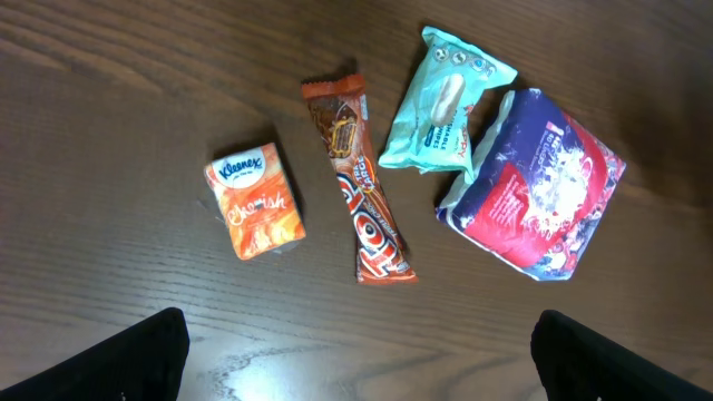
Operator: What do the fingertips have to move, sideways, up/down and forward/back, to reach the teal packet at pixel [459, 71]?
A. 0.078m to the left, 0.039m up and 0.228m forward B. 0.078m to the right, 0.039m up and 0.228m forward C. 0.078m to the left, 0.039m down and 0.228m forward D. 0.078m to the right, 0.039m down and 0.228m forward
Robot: B
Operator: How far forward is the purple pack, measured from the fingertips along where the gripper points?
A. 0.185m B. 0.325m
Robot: A
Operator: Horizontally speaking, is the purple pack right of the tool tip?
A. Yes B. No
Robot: A
